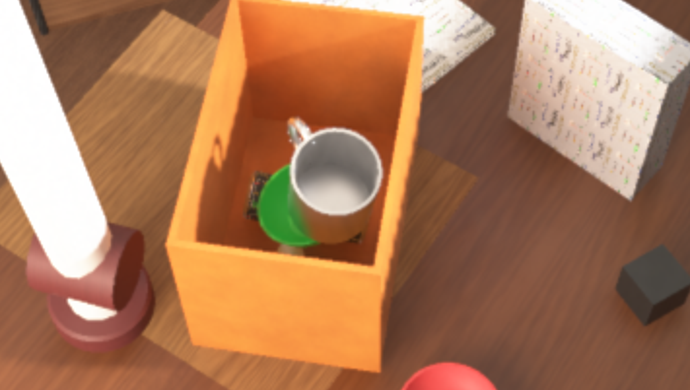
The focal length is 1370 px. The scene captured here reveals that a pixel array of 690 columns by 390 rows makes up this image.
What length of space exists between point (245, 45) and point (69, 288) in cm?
32.7

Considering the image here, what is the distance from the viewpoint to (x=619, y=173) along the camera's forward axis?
1507 millimetres

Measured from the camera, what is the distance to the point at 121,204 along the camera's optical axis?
153.8 centimetres

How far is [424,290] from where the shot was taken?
147.7cm

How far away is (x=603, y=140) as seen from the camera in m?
1.484

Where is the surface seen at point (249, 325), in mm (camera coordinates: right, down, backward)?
(-96, 131, -1380)

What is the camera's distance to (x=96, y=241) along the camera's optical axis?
1301 millimetres

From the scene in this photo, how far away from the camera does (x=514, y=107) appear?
5.136 ft

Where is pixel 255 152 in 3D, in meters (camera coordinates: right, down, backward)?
(-0.103, -0.049, -1.567)

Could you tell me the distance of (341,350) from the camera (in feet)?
4.581

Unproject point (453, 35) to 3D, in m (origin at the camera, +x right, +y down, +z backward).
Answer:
(0.130, -0.191, -1.640)

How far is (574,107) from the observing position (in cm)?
147.9

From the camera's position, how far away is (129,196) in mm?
1543
